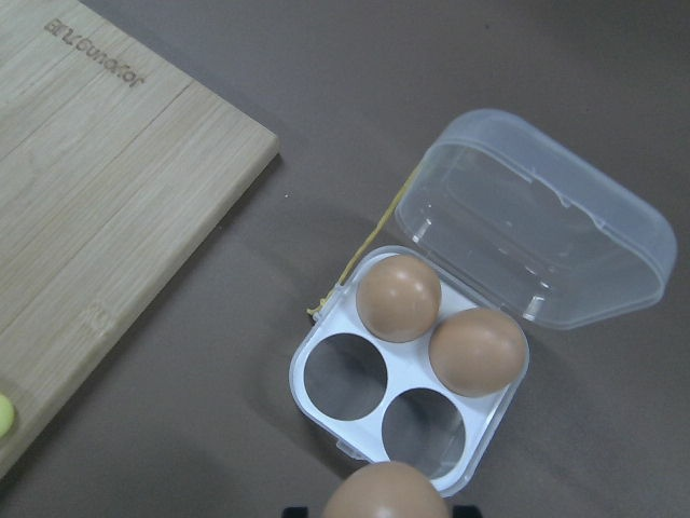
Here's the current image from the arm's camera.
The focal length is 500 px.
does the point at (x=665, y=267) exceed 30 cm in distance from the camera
No
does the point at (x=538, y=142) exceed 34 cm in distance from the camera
No
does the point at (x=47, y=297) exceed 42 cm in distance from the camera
No
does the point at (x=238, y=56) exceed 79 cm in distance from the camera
No
